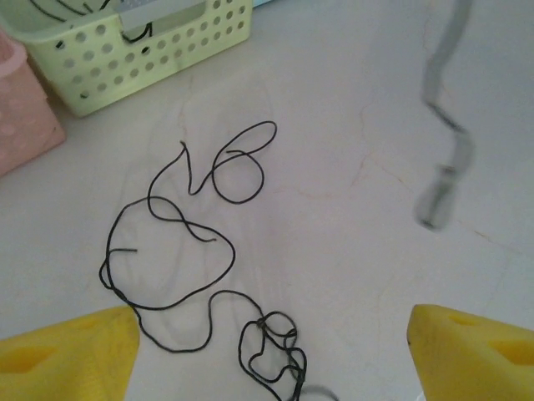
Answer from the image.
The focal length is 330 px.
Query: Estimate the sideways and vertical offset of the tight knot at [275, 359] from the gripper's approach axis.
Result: 0.1 in right, 4.2 in down
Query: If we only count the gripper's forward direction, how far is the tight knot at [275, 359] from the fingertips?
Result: ~2.8 in
